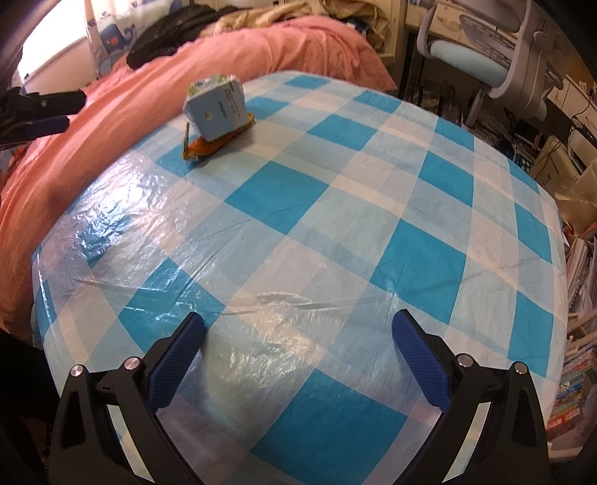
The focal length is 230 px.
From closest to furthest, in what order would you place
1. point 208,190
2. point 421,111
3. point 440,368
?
point 440,368 → point 208,190 → point 421,111

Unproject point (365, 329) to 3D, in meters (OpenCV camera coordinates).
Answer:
(0.033, 0.040, 0.108)

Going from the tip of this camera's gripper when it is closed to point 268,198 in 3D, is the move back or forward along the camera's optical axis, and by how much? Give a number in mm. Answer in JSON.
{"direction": "forward", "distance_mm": 26}

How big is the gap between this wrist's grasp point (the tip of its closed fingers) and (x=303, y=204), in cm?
7.1

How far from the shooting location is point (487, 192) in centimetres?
15.9

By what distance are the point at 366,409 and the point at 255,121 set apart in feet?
0.86

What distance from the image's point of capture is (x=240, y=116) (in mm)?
166

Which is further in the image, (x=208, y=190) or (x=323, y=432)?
(x=208, y=190)

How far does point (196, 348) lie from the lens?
0.10 meters

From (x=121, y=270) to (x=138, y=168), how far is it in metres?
0.12

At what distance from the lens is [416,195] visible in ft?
0.51

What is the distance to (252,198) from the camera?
15.6 centimetres

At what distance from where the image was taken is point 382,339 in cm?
10.4

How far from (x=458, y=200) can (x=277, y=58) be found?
1.296 feet

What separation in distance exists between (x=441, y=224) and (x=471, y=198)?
57mm

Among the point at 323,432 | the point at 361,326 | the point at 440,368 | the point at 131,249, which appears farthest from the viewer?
the point at 131,249

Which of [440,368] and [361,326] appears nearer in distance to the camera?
[440,368]

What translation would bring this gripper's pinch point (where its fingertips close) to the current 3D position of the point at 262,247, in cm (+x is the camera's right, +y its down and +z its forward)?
(-2.2, -3.8, 0.5)

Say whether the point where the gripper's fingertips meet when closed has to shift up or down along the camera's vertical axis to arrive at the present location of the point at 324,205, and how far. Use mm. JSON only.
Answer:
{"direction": "up", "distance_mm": 67}

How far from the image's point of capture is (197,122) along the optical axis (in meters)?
0.15

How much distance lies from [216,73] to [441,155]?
1.097 ft

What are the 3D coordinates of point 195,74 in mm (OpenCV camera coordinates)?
(-158, -271, 247)

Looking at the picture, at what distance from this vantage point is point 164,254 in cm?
13.3

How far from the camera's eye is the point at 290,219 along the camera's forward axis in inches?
5.71

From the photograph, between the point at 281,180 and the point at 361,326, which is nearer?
the point at 361,326

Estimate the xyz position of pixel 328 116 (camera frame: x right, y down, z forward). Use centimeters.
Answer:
(3.2, -14.7, 21.9)
